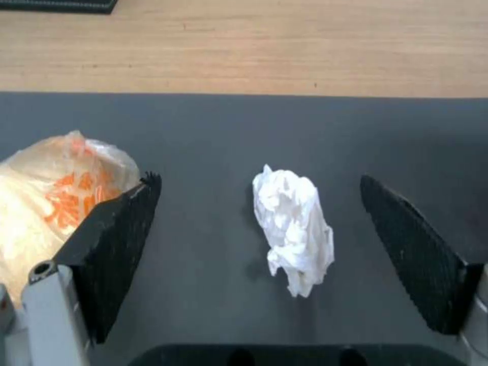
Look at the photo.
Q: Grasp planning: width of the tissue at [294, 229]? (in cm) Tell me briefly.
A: The width across the tissue at [294, 229] works out to 3.6 cm.
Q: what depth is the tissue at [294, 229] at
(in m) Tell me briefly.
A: Relative to the camera, the tissue at [294, 229] sits at a depth of 0.138 m.
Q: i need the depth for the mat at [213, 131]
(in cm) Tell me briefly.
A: The mat at [213, 131] sits 22.5 cm from the camera.
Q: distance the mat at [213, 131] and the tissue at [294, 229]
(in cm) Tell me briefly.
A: Taking depth into account, the mat at [213, 131] and the tissue at [294, 229] are 11.6 cm apart.
